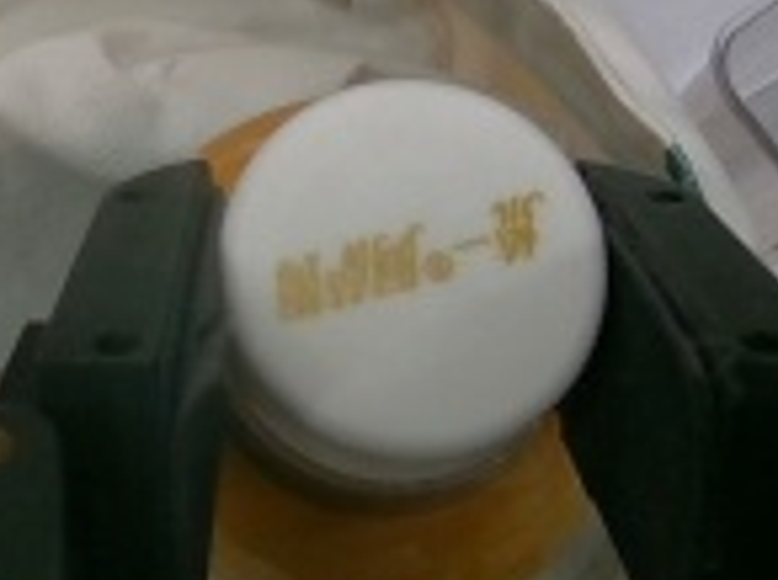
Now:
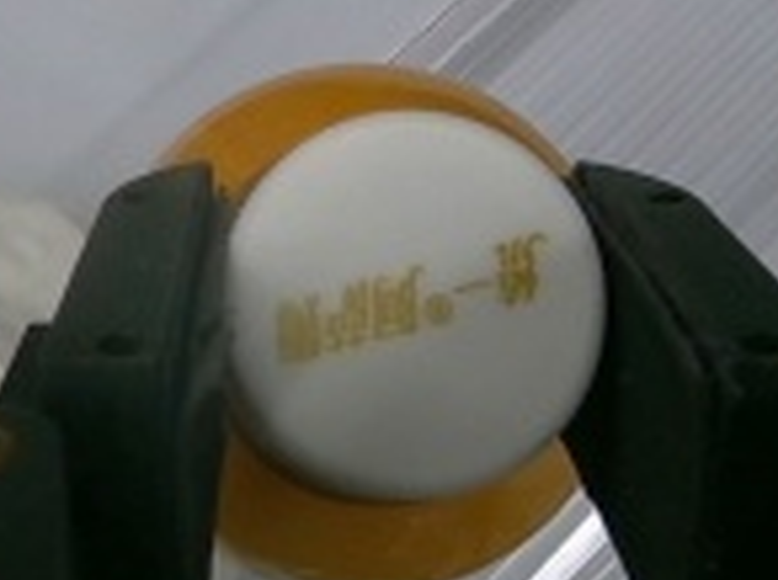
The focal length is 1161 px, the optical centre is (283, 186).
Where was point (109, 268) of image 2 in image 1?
on the gripper
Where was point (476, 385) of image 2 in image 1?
moved
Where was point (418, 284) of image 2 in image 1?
moved
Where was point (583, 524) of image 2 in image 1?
out of view
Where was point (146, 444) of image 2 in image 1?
on the gripper
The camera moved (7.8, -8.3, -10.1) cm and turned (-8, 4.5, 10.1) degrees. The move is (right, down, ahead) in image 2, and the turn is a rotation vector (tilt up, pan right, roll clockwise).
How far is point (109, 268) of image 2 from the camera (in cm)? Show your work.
In image 1: it moves with the camera, so can't triangulate
Estimated depth ≈ 8.7 cm
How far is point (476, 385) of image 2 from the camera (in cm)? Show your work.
In image 1: it moved, so can't triangulate
Estimated depth ≈ 9.0 cm
